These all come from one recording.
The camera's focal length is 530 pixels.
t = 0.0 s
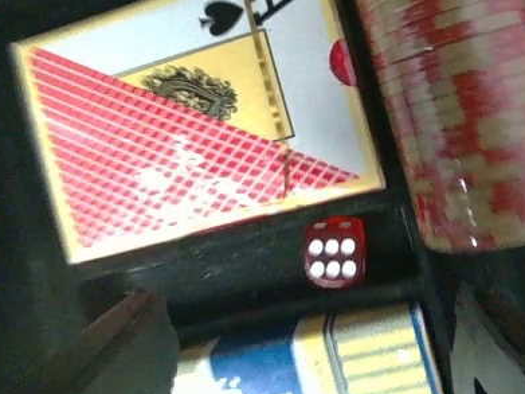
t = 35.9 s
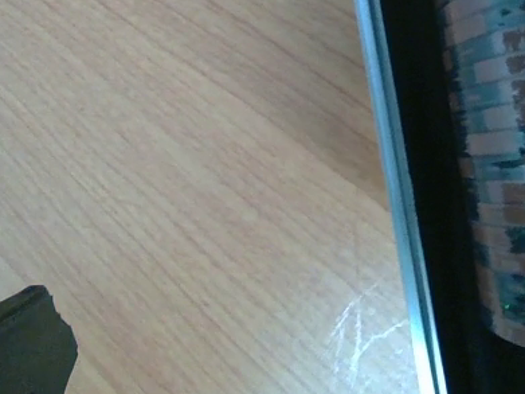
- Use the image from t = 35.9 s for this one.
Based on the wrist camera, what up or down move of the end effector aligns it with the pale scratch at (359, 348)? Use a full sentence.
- In the gripper's frame, the pale scratch at (359, 348) sits relative to its pointing line, up or down, at 1.4 in down.
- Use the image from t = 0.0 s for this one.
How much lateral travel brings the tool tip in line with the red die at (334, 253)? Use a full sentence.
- The off-center distance of the red die at (334, 253) from the gripper centerline is 0.2 in right.
